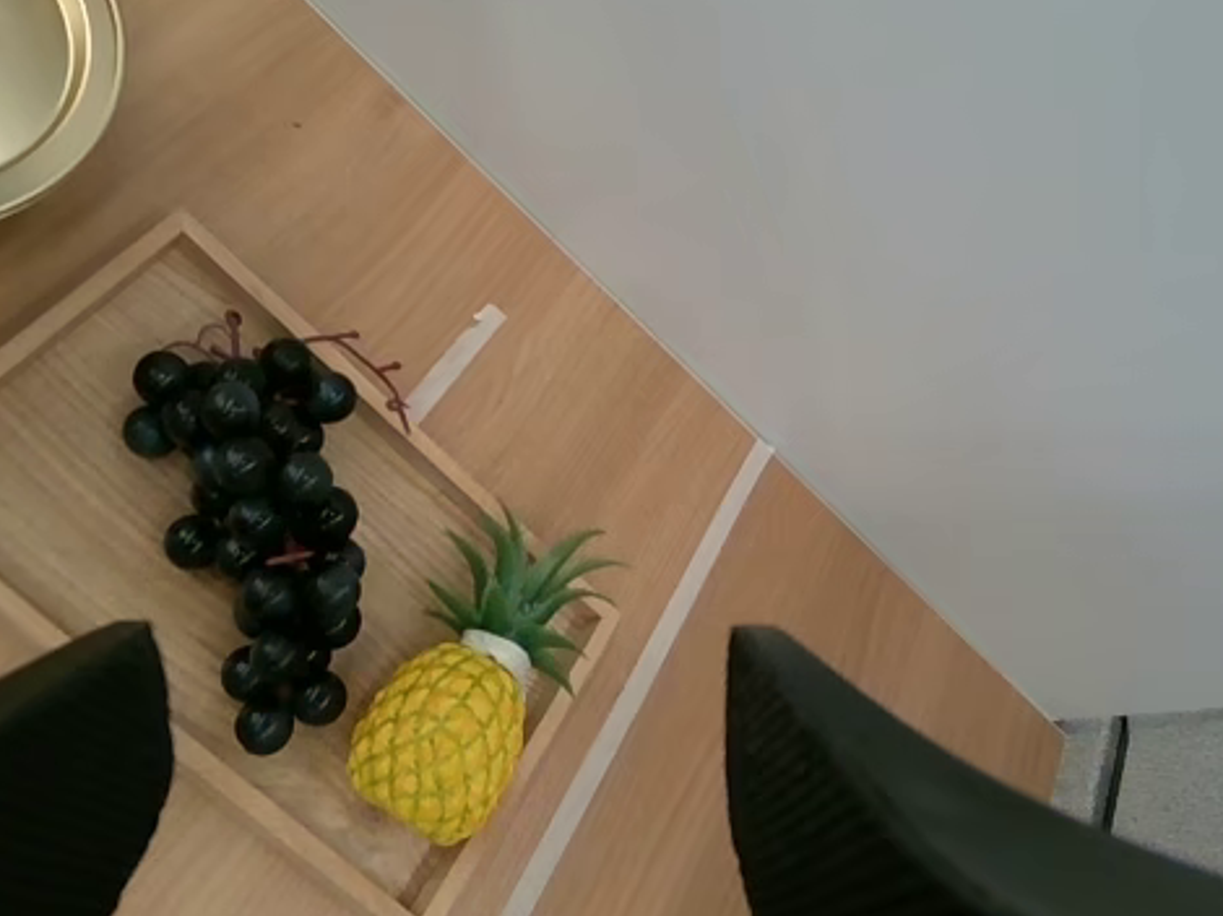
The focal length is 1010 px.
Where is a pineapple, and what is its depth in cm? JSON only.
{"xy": [441, 732], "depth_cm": 35.7}
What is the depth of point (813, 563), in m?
0.555
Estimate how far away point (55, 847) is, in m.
0.092
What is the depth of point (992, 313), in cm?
43.4
